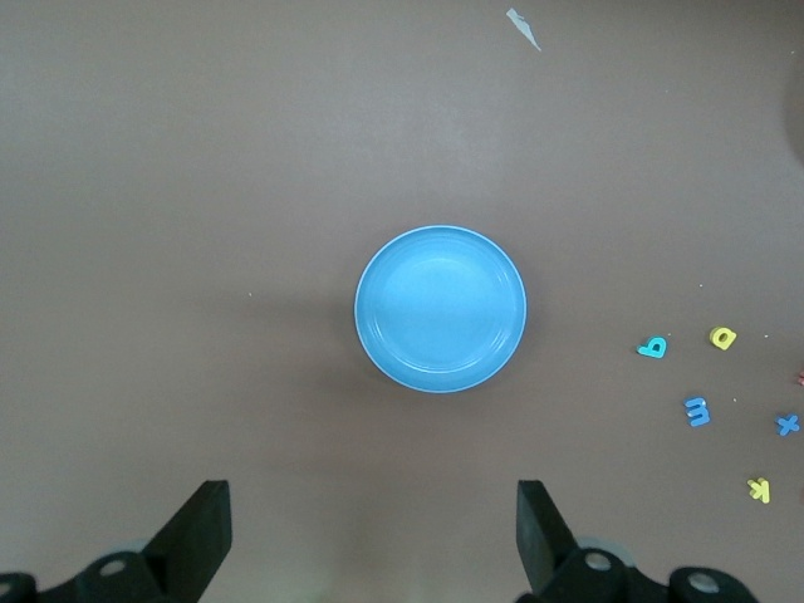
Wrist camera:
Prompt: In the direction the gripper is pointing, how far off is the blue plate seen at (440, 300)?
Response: 16.3 in or so.

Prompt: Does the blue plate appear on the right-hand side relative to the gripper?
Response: Yes.

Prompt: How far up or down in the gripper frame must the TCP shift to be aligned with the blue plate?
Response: Around 1.3 in up, I think.

